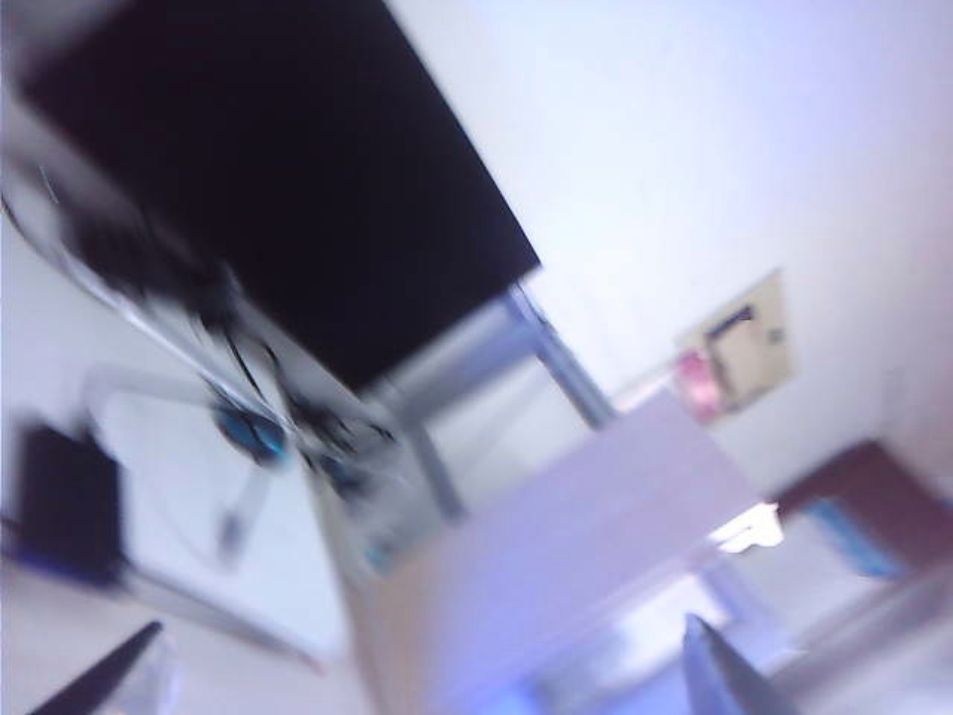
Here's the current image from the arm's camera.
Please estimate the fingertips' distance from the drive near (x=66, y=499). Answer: Approx. 43.2 cm
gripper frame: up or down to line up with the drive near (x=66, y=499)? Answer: Down
